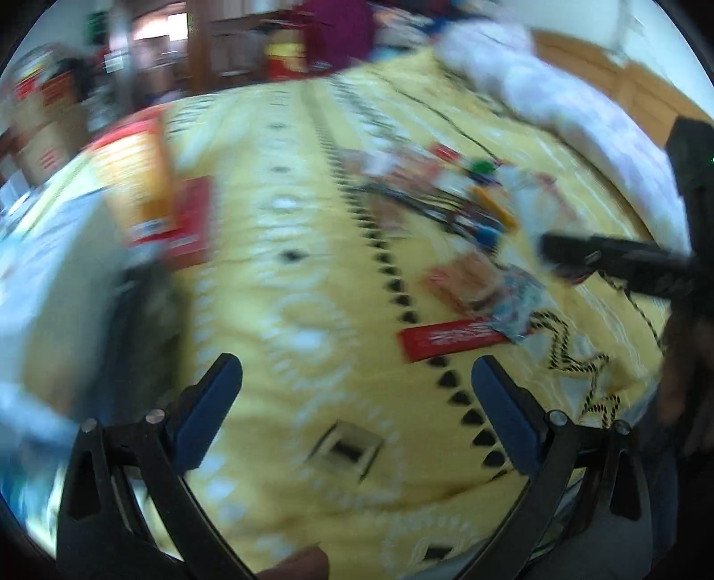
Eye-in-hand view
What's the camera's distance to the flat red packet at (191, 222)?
288 mm.
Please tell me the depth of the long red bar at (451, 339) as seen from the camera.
224 mm.
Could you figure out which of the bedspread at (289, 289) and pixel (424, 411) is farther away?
The bedspread at (289, 289).
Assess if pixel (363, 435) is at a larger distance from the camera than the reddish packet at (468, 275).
No.
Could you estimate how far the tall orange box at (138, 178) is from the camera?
197 mm.
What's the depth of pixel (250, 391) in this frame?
186 mm.
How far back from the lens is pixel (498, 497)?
133 mm.
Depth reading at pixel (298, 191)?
359 mm.
